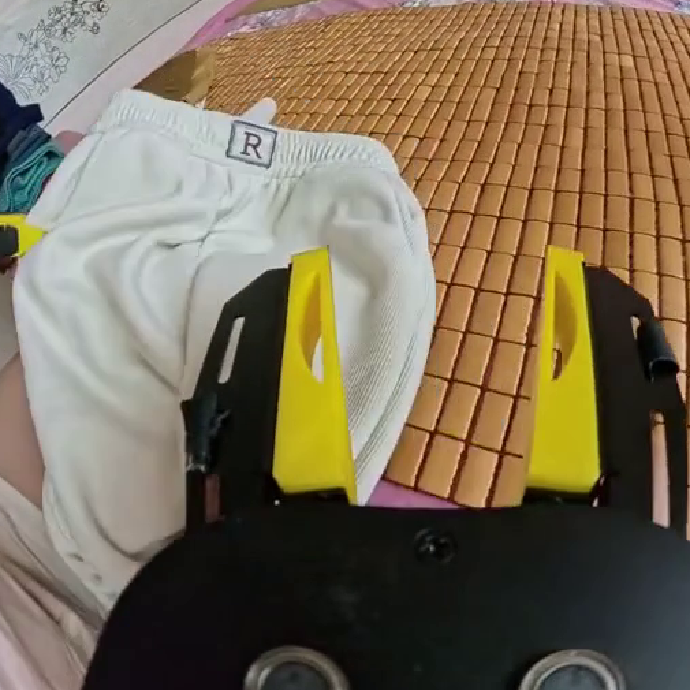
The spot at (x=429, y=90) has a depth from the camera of 46 centimetres.
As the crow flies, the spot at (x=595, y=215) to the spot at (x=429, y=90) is 32 centimetres.
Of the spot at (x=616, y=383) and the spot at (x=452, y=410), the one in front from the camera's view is the spot at (x=616, y=383).
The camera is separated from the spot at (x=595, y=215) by 28 centimetres.
